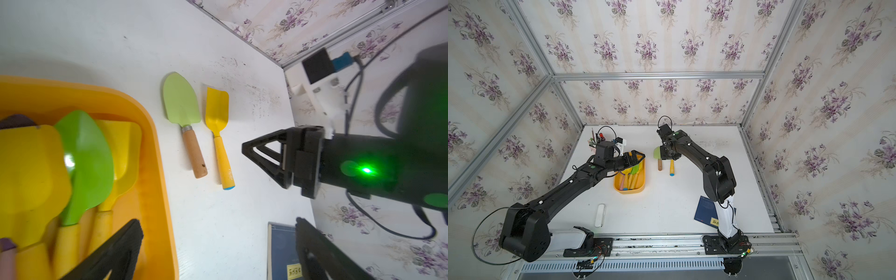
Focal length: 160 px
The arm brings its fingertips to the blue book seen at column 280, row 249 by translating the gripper 15.9 centimetres to the right, 35.0 centimetres down and 18.5 centimetres forward.
